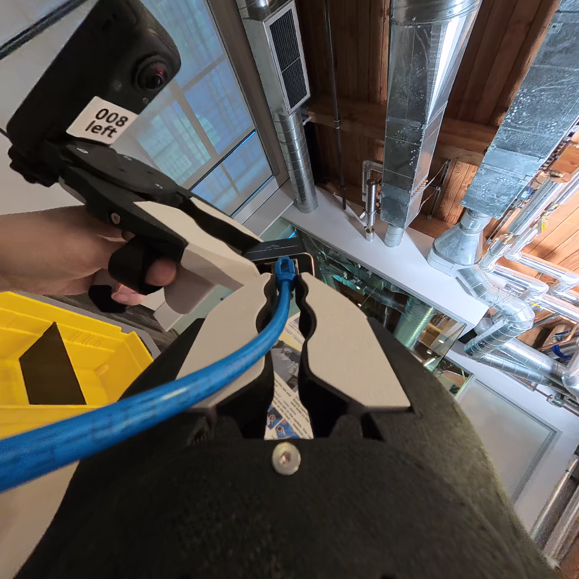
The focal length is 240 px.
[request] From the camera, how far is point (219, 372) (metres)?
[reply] 0.067 m
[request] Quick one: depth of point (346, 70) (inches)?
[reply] 98.5 in
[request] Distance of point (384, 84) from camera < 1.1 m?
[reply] No
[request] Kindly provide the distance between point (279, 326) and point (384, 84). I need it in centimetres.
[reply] 314.5 cm
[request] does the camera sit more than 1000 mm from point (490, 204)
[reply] Yes
